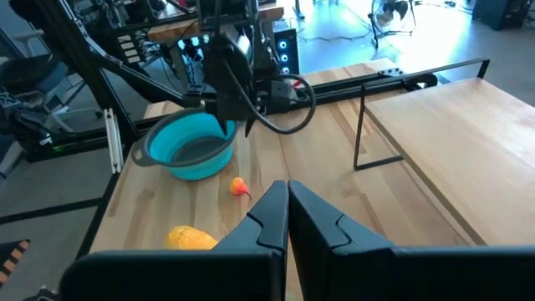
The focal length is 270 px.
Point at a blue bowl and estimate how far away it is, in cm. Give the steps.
Position in the image: (186, 145)
Edges: (151, 130), (231, 156)
Size in pixels = √((231 − 151)² + (156 − 130)²) = 84 px
True size ≈ 18.5 cm
Depth = focal length × true size ÷ size in pixels = 270 × 18.5 ÷ 84 = 59.5 cm
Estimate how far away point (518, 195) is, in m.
0.269
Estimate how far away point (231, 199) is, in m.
0.514
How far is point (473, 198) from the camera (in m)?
0.274
